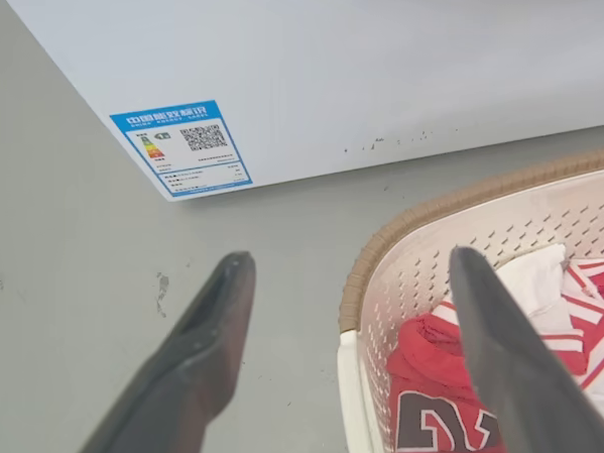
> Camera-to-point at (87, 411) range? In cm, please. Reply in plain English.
The distance from the camera to the point at (87, 411) is 43.0 centimeters.
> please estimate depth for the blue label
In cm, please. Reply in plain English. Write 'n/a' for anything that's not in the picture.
Seen from the camera, the blue label lies at a depth of 39.6 centimeters.
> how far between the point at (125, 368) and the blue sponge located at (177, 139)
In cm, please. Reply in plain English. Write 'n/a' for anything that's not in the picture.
n/a
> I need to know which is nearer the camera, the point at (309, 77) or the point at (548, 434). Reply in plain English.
Of the point at (309, 77) and the point at (548, 434), the one in front from the camera's view is the point at (548, 434).
